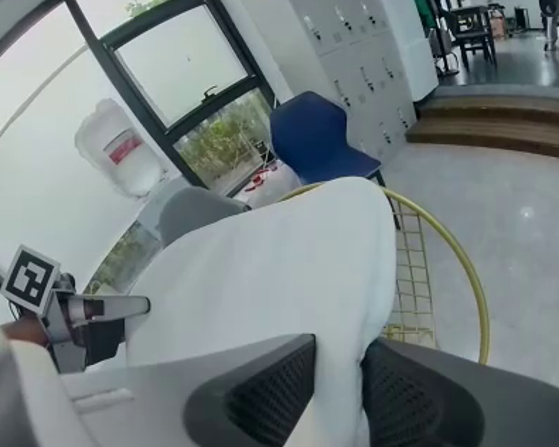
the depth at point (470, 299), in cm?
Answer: 59.4 cm
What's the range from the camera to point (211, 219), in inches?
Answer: 37.3 in
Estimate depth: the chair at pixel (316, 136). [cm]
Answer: 113.0 cm
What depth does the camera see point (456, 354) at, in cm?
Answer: 50.9 cm
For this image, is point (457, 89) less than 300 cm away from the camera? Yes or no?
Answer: yes
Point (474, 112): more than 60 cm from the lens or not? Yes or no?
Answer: yes
